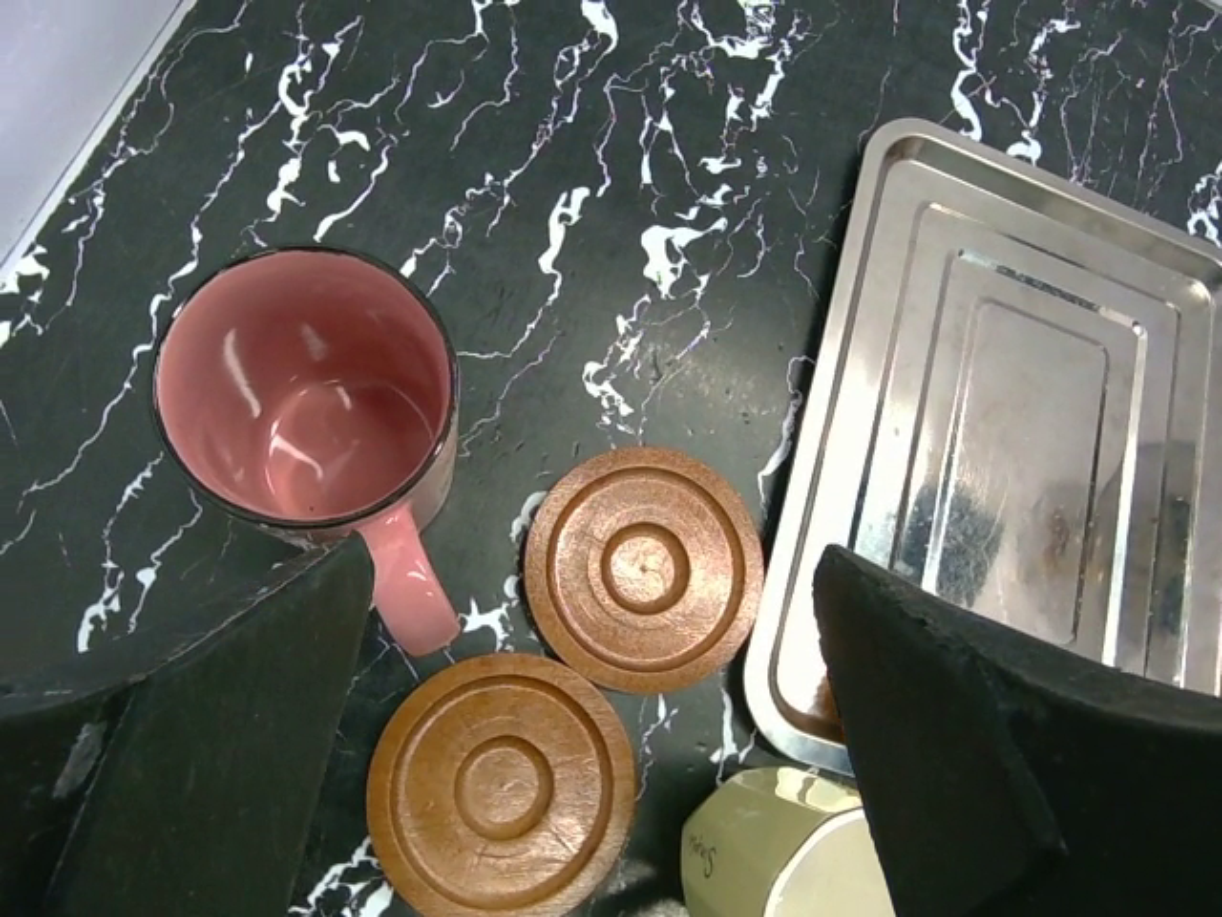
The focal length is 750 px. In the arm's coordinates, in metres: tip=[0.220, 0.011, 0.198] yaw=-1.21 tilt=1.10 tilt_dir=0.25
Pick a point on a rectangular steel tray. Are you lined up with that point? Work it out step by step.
Rectangular steel tray: at (1012, 428)
Where the gripper would land, going straight down: (506, 599)
Offset right in the image: about 0.266 m
Offset up in the image: about 0.092 m
Image right, in the arm's axes = (cos(yaw), sin(yaw)) = (cos(-1.21), sin(-1.21)) = (0.353, -0.936)
Image up, in the arm's axes = (-sin(yaw), cos(yaw)) = (0.936, 0.353)
Move = offset right * image right + offset up * image up = 0.266 * (0.353, -0.936) + 0.092 * (0.936, 0.353) = (0.180, -0.217) m
Goal = tip + move = (0.220, 0.011) + (0.180, -0.217) = (0.400, -0.206) m
Length of the move = sqrt(0.180^2 + (-0.217)^2) = 0.282 m
Lined up (within 0.02 m)? 0.282 >= 0.02, so no
